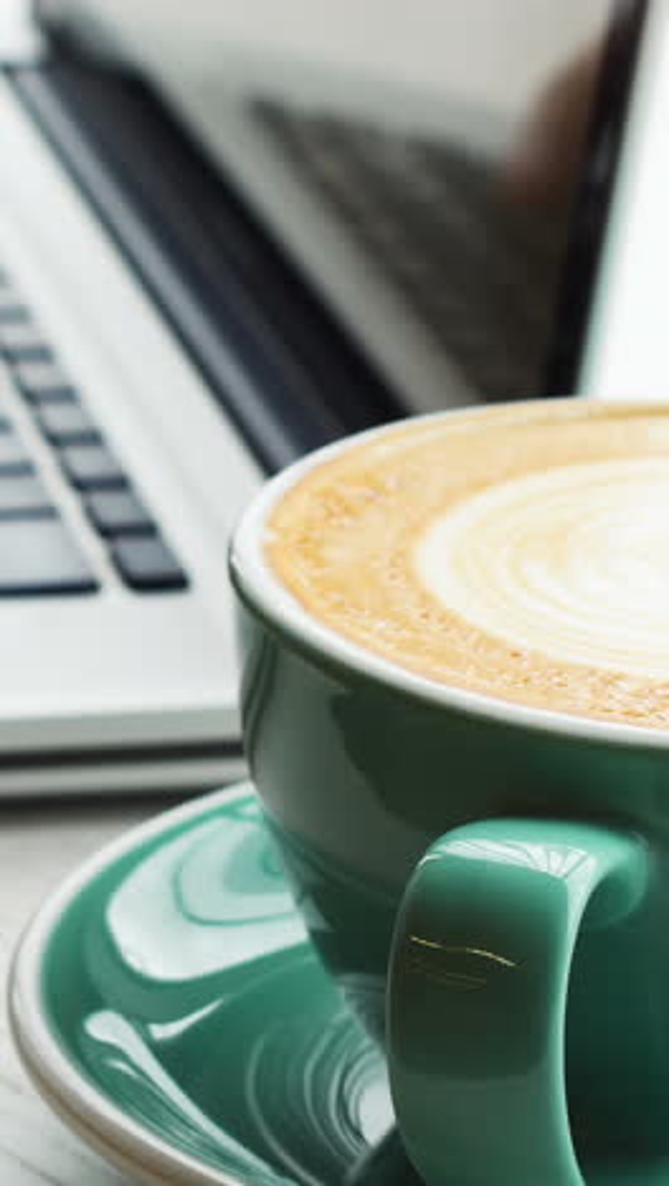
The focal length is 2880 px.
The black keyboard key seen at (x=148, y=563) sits 23 inches from the camera.
